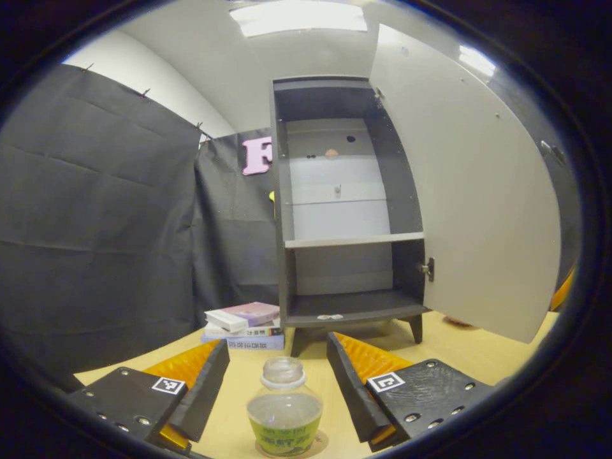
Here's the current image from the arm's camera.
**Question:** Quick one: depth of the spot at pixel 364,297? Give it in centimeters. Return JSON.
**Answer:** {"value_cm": 63.7}

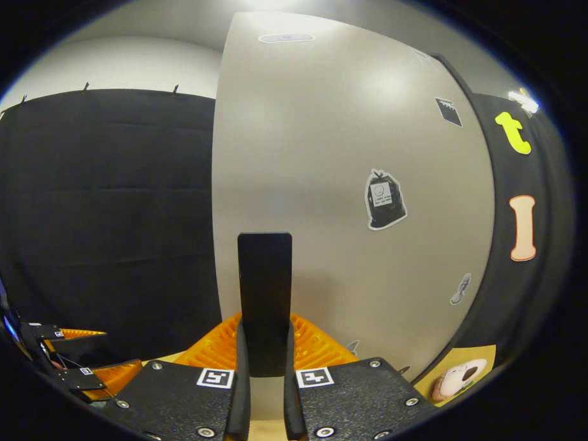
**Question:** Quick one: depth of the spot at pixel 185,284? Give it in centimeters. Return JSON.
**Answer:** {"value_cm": 58.9}

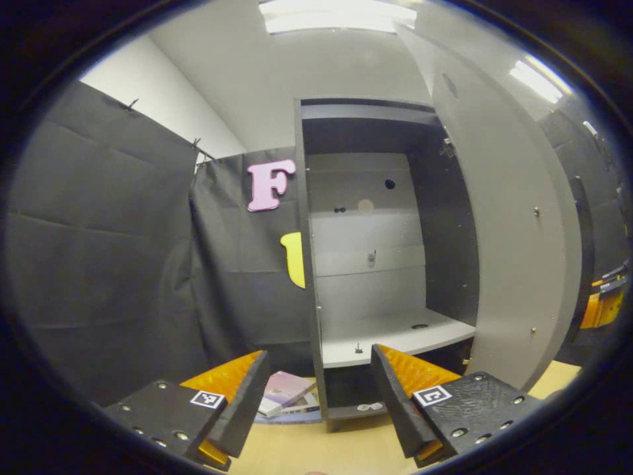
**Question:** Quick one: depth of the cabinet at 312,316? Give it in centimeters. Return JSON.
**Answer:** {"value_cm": 34.3}

